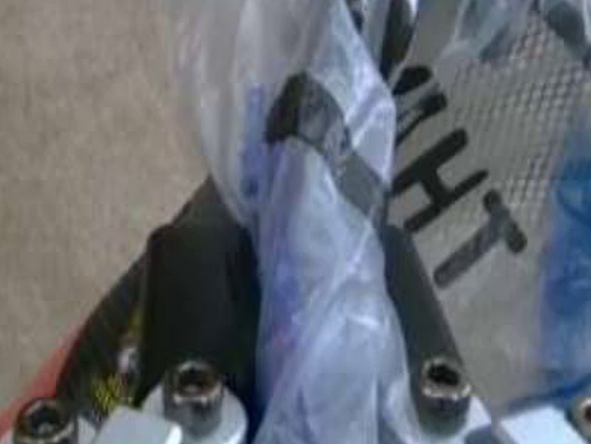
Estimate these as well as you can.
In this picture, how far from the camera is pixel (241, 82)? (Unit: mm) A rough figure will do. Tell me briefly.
Maybe 129 mm.
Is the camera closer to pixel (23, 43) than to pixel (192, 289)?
Nope.
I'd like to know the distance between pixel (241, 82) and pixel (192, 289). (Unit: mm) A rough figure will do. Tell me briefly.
About 32 mm, straight-line.
